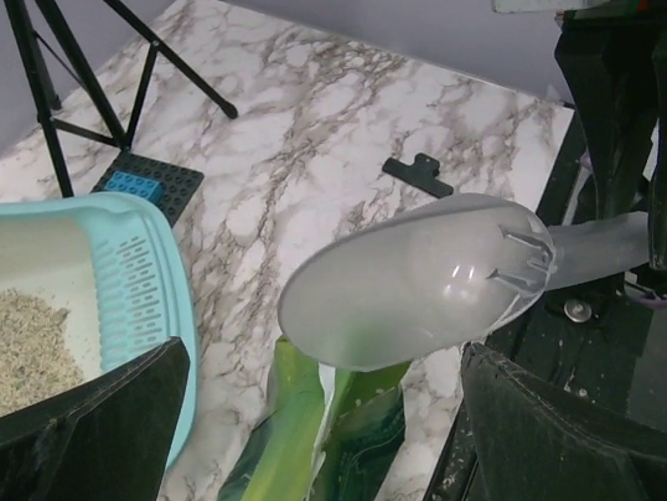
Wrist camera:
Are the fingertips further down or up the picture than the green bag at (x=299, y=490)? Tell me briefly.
The fingertips are further up in the picture.

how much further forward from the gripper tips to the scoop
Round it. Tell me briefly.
0.03 m in the pointing direction.

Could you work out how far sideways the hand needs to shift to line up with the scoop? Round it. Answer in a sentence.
It comes to 0.04 m to the right.

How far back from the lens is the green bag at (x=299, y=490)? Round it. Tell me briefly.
Close to 0.25 m.

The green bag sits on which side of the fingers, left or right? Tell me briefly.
Confirmed: left.

